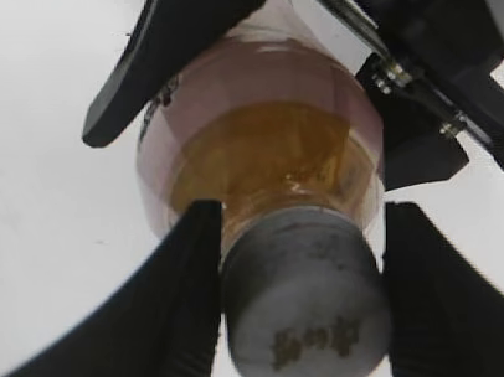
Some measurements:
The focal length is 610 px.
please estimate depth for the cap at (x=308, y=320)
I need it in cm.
9.4
